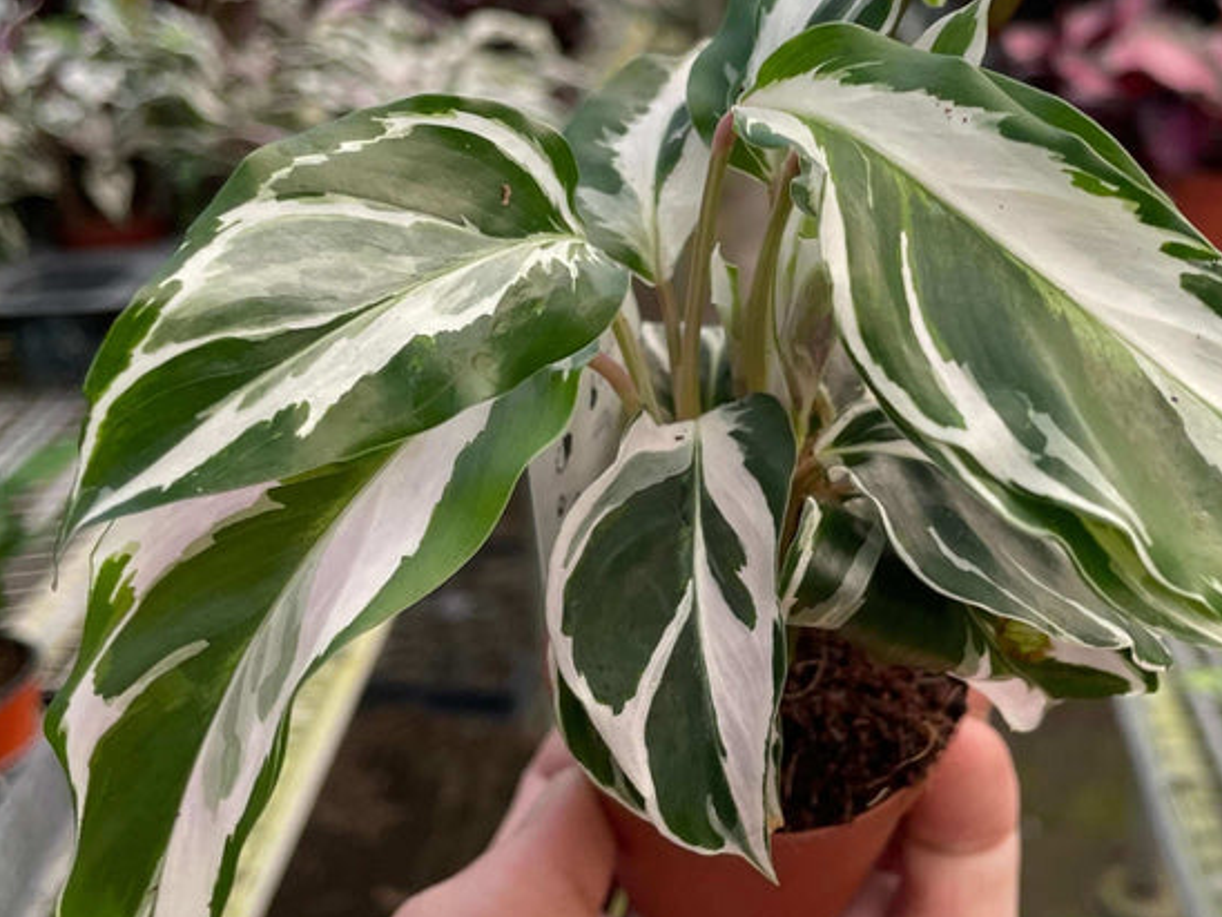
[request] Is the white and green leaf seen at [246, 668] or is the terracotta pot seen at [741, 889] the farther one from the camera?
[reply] terracotta pot
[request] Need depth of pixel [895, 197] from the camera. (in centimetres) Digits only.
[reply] 30.1
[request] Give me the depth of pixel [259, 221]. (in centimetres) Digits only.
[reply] 30.6
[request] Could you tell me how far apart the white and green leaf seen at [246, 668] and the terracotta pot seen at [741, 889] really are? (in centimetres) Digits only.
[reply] 13.9
